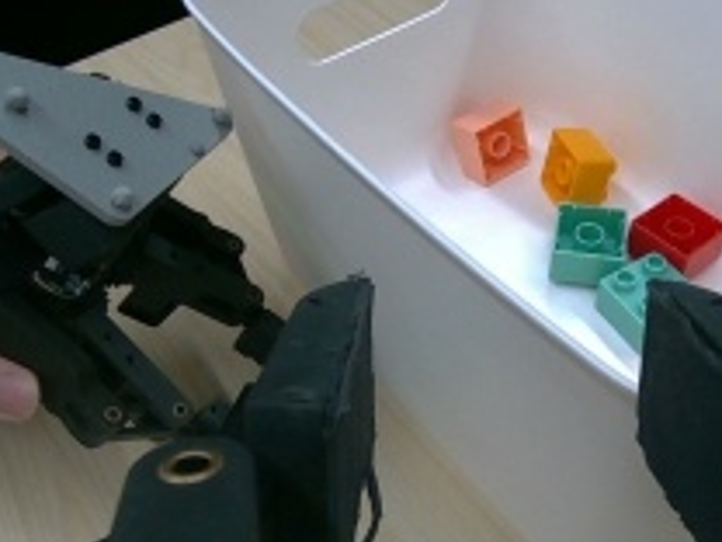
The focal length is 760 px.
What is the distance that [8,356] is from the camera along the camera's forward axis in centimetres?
24.6

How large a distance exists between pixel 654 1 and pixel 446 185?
13.5cm

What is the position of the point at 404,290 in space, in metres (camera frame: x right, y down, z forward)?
(0.013, 0.006, 0.222)

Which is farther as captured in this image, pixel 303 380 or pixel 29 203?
pixel 29 203

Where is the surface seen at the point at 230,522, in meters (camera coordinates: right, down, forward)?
(-0.010, 0.020, 0.062)

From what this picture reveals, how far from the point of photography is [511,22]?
1.182ft

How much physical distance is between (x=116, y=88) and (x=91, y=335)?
3.07 inches

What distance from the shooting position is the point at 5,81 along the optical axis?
0.209m

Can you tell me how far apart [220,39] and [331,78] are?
102mm

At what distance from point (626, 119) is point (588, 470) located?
21.4cm

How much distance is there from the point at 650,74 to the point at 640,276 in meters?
0.089

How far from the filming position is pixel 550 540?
0.236 m

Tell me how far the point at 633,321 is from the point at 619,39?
0.126 m

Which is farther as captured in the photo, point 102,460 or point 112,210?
point 102,460

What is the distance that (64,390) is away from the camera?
9.61 inches

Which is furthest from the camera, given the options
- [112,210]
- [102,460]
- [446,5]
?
[446,5]

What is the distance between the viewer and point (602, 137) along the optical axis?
361 millimetres

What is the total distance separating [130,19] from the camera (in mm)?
911

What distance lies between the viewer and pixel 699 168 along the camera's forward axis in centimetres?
32.3

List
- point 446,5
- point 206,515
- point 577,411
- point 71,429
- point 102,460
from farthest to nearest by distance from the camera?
1. point 446,5
2. point 102,460
3. point 71,429
4. point 577,411
5. point 206,515

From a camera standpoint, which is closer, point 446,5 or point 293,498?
point 293,498

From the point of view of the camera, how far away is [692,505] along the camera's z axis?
80 millimetres

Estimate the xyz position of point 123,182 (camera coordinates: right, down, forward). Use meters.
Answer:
(-0.065, -0.024, 0.217)
